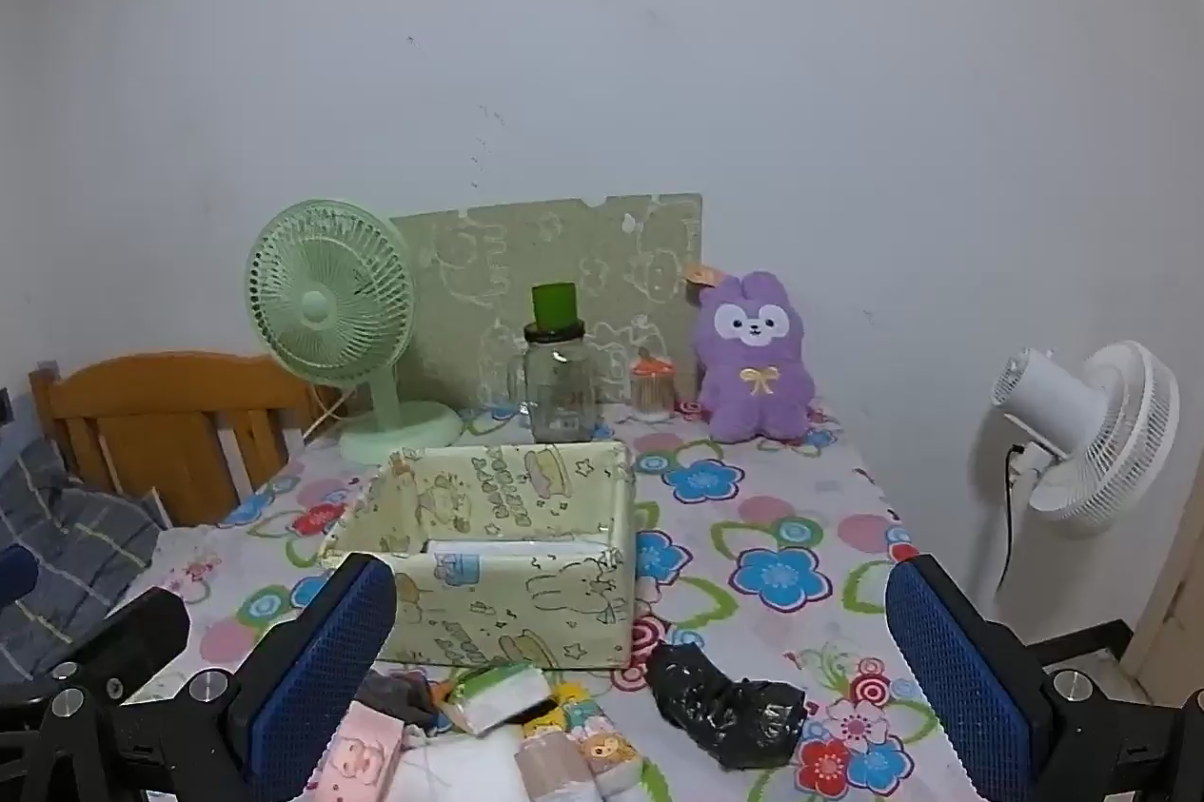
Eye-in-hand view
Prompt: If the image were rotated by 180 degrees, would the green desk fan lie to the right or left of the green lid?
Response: Right.

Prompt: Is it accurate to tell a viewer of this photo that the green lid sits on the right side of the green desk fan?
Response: Yes.

